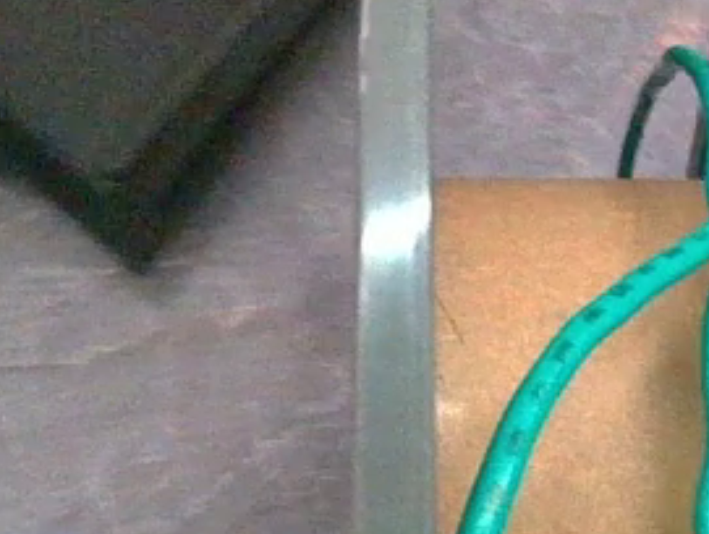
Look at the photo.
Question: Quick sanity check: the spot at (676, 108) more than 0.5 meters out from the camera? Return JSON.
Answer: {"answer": false}

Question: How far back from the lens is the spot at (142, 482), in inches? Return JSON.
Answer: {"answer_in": 11.0}

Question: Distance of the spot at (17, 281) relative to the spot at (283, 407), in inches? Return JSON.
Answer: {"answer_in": 3.2}

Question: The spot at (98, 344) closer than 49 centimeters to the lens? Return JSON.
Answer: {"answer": true}

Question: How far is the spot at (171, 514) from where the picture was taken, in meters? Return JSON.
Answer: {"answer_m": 0.279}

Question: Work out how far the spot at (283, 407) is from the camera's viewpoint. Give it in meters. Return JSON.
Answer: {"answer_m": 0.286}

